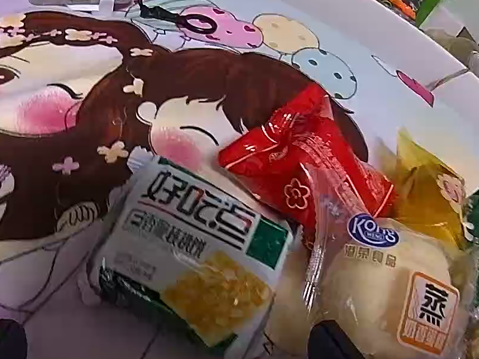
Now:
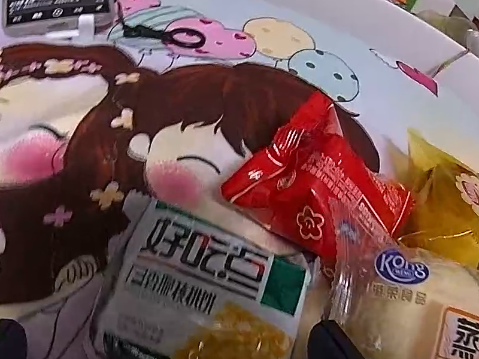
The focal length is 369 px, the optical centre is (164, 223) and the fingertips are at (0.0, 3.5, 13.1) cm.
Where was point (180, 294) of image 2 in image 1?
[174, 238]
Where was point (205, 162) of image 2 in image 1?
[205, 133]
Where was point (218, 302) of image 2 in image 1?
[207, 249]
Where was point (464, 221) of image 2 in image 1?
[442, 215]
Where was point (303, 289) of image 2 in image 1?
[285, 247]
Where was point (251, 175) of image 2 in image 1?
[246, 148]
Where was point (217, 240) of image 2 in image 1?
[210, 194]
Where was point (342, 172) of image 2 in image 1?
[330, 152]
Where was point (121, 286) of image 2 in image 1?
[120, 227]
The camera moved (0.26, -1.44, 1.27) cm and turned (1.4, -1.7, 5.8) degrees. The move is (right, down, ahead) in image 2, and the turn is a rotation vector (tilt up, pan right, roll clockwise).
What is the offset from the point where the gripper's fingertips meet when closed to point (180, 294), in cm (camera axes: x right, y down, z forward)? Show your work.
In image 1: (174, 238)
Lens distortion: small
Corrected for the turn = (174, 238) rotated by (-1.4, 1.7, -5.8) degrees = (187, 245)
Shift in y = 245 - 294 = -49 px
Pixels from centre = 245 - 223 = 22 px
Depth = (focal length · move down - pixels from centre · move ahead) / shift = (369 · (-1.44) - 22 · 1.27) / (-49) = (-531.36 - 27.94) / (-49) = -559.3 / (-49) = 11.4 cm
Right of the camera = (x - centre x) · depth / focal length = (180 - 164) · 11.4 / 369 = 0.5 cm
Down from the camera = (y - centre y) · depth / focal length = (294 - 223) · 11.4 / 369 = 2.2 cm
From the fingertips = (right, down, depth) - fingertips = (0.5, 2.2, 11.4) - (0.0, 3.5, 13.1) = (0.5, -1.3, -1.7) cm
Between the fingers? maybe
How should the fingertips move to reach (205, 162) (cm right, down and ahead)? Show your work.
In image 1: (205, 133)
Lens distortion: small
Corrected for the turn = (205, 133) rotated by (-1.4, 1.7, -5.8) degrees = (207, 138)
Shift in y = 138 - 162 = -24 px
Pixels from centre = 138 - 223 = -85 px
Depth = (focal length · move down - pixels from centre · move ahead) / shift = (369 · (-1.44) - (-85) · 1.27) / (-24) = (-531.36 - (-107.95)) / (-24) = -423.41 / (-24) = 17.6 cm
Right of the camera = (x - centre x) · depth / focal length = (205 - 164) · 17.6 / 369 = 2.0 cm
Down from the camera = (y - centre y) · depth / focal length = (162 - 223) · 17.6 / 369 = -2.9 cm
From the fingertips = (right, down, depth) - fingertips = (2.0, -2.9, 17.6) - (0.0, 3.5, 13.1) = (2.0, -6.4, 4.5) cm
Between the fingers? no
